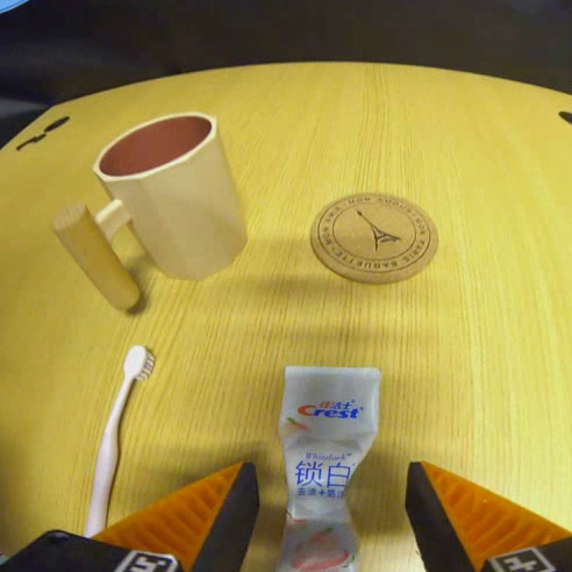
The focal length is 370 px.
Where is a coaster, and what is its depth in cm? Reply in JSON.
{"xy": [374, 236], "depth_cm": 25.3}
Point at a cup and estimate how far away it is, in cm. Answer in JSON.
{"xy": [163, 169], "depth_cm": 16.2}
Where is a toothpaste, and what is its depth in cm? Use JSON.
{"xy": [338, 445], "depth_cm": 15.0}
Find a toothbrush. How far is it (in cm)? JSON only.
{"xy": [136, 360], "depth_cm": 19.9}
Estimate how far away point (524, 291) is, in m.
0.226
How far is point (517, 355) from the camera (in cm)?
20.2
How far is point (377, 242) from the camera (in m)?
0.250
